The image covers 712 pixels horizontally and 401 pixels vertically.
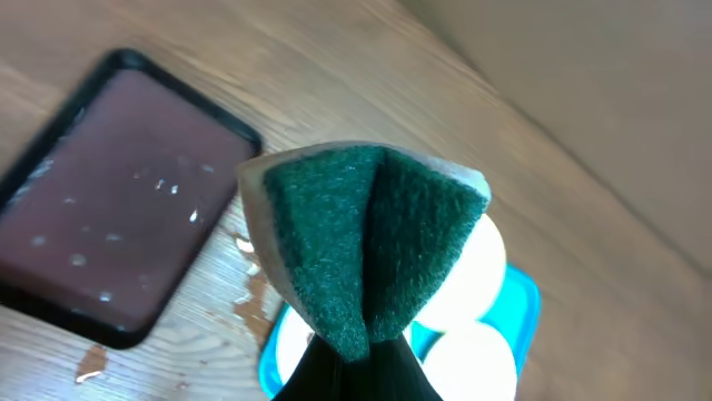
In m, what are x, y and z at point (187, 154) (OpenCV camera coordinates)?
(-0.197, -0.055, 0.420)

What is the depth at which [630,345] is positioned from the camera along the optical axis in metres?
0.74

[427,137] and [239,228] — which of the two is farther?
[427,137]

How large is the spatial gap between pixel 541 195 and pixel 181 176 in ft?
1.93

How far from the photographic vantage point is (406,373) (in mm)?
62

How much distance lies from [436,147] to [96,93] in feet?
1.46

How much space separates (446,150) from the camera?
57.3 centimetres

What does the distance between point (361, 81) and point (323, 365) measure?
0.49m

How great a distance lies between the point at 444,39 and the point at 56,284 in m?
0.60

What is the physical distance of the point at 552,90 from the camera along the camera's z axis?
0.55 metres

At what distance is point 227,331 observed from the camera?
1.425 ft

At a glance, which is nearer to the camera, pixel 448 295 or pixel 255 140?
pixel 255 140

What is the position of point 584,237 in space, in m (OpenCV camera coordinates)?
(0.442, 0.070, 0.696)

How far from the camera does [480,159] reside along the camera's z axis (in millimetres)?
599

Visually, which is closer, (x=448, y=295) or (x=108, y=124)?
(x=108, y=124)

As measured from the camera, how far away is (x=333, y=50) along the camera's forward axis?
0.50 metres

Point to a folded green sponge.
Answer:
(362, 251)

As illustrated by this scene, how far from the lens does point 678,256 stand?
0.82m
